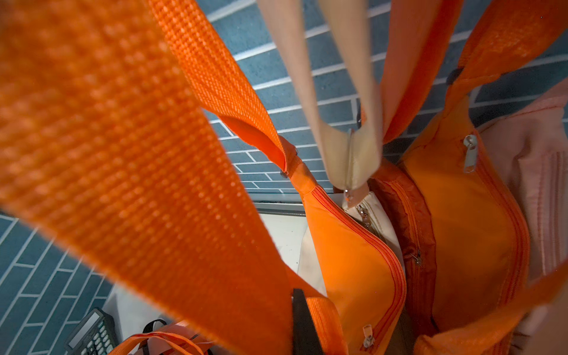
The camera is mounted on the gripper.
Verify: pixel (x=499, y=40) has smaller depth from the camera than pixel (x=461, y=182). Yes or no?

Yes.

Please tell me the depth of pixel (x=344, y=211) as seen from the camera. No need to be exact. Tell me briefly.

Pixel (x=344, y=211) is at a depth of 26 cm.

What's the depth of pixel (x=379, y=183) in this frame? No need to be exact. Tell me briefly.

The z-distance from the camera to pixel (x=379, y=183) is 28 cm.

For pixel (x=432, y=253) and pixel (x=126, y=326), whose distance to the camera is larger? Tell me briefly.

Of pixel (x=432, y=253) and pixel (x=126, y=326), the more remote from the camera is pixel (x=126, y=326).

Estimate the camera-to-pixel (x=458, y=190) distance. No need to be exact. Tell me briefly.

The estimated depth of pixel (x=458, y=190) from the camera is 23 cm.

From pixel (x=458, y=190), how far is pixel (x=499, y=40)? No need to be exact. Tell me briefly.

The distance of pixel (x=458, y=190) from pixel (x=499, y=40) is about 17 cm.

